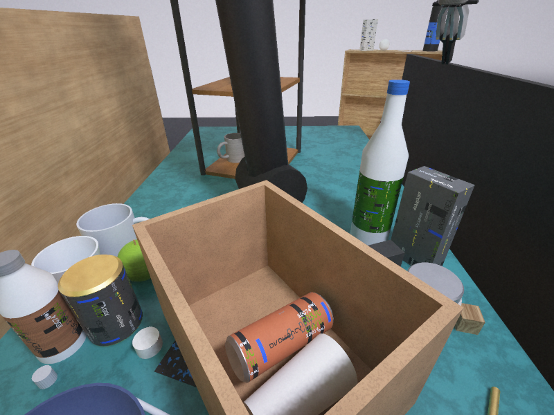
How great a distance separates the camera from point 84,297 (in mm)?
344

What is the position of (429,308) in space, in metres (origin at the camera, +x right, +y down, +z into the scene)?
(0.137, 0.091, 0.259)

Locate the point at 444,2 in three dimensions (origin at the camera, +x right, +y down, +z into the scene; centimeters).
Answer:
(35.4, -43.5, 60.6)

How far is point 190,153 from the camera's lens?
1.011 meters

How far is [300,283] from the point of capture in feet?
1.463

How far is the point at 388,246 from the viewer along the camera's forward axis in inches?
19.19

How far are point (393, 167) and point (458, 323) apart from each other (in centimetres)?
24.9

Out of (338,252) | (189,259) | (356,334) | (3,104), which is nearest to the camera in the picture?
(338,252)

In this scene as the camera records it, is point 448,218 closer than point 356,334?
No

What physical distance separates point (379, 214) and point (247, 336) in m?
0.325

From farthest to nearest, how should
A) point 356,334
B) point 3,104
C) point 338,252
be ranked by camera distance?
point 3,104, point 356,334, point 338,252

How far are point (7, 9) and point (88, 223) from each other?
46.0cm

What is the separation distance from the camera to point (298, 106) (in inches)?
36.06

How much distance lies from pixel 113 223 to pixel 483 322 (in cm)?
64.9

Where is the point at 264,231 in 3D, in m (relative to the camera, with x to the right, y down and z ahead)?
(-0.021, 0.040, 0.481)

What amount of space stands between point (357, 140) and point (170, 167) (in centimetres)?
68.2

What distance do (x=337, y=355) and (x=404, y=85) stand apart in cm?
38.2

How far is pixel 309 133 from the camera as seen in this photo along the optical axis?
117.8 cm

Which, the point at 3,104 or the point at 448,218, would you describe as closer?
the point at 448,218

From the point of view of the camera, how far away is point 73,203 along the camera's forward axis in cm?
74.0

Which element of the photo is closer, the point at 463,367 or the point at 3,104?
the point at 463,367

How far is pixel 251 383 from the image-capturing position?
35.3cm

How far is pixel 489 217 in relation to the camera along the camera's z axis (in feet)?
2.178
